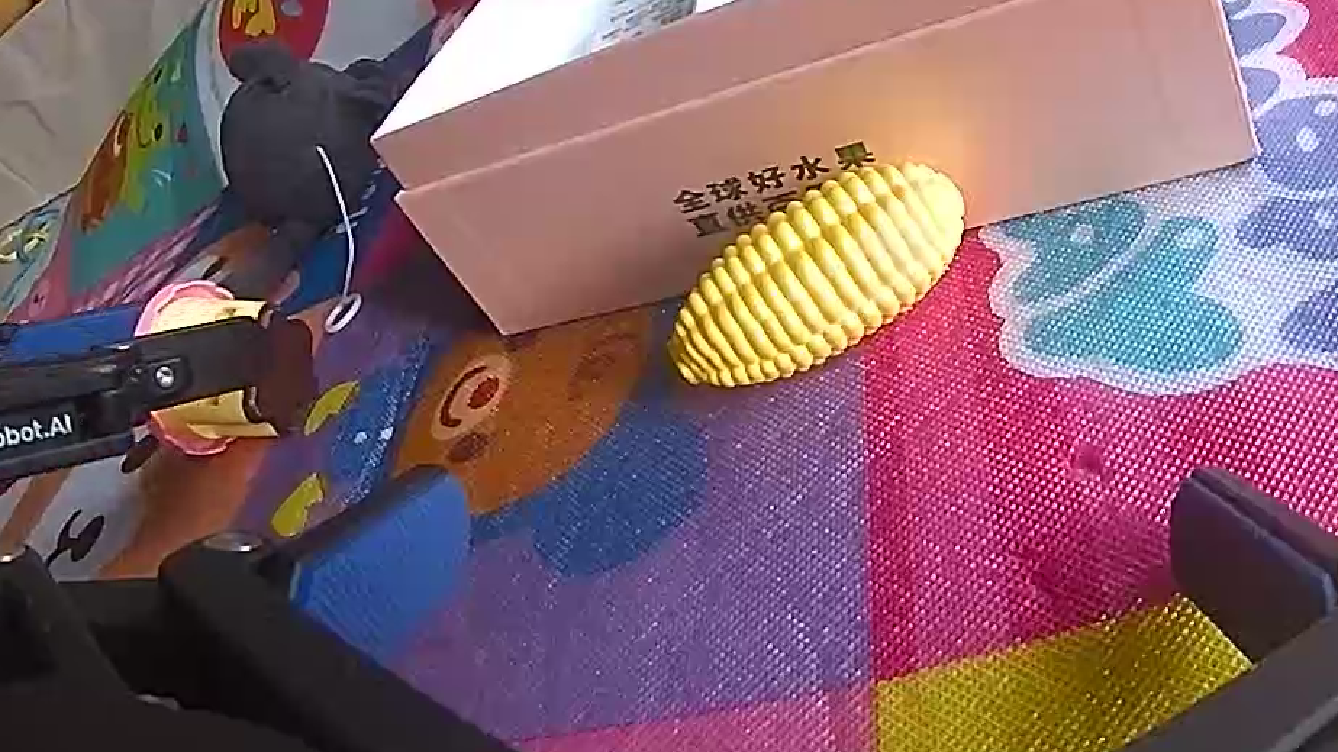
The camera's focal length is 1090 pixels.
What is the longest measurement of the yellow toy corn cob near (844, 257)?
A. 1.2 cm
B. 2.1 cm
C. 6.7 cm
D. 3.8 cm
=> C
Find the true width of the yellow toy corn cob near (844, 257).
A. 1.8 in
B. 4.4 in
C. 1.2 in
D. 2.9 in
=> C
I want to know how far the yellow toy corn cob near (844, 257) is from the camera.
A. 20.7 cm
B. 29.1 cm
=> A
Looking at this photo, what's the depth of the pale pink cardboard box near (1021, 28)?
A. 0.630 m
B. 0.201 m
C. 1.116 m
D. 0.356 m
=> B
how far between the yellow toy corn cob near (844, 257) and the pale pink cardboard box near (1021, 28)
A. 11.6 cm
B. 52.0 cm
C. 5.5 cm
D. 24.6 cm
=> C
